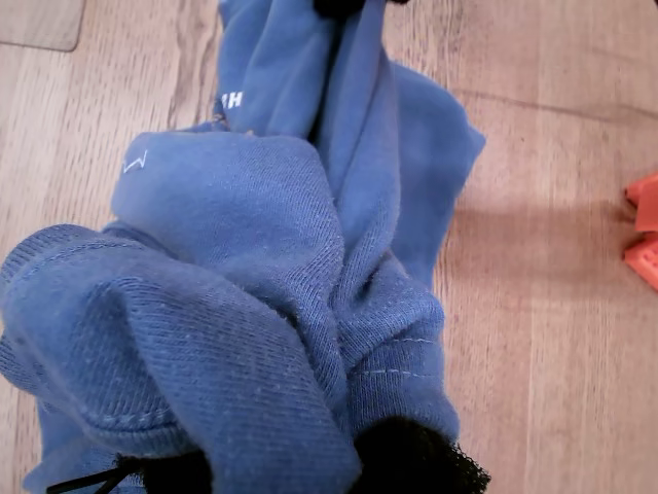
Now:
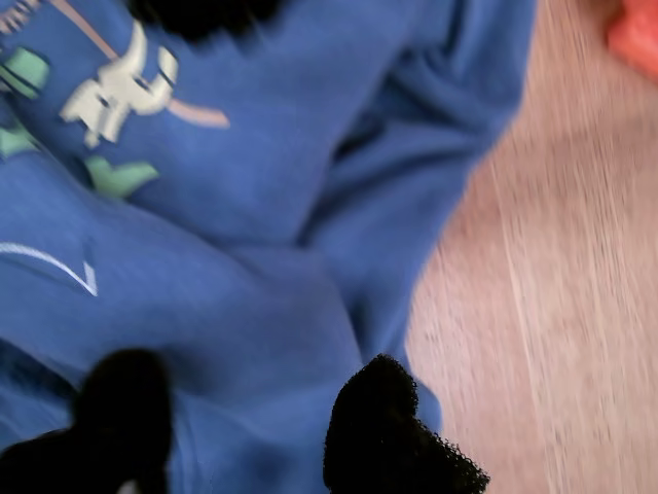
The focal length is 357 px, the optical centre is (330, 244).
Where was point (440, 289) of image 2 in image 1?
[482, 382]
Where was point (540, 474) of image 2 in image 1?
out of view
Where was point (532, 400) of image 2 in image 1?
[519, 477]
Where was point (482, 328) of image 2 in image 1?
[501, 417]
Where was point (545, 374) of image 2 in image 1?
[533, 462]
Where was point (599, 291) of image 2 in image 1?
[586, 417]
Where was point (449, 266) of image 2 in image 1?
[493, 368]
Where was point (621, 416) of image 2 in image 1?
out of view
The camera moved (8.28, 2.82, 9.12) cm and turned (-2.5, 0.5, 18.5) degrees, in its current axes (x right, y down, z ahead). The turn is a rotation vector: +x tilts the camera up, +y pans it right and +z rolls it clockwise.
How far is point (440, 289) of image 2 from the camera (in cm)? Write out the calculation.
Match in image 1: (482, 382)
Lens distortion: small
Corrected for the turn = (482, 382) rotated by (2.5, -0.5, -18.5) degrees = (509, 311)
Disparity in x = 509 − 440 = 69 px
Pixels from centre = 509 − 330 = 179 px
Depth = (focal length × move right − pixels from centre × move ahead) ÷ disparity = (357 × 8.28 − 179 × 9.12) ÷ 69 = (2955.96 − 1632.48) ÷ 69 = 1323.48 ÷ 69 = 19.2 cm
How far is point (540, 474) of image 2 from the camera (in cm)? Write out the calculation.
Match in image 1: out of view, so can't triangulate
Depth ≈ 19.6 cm
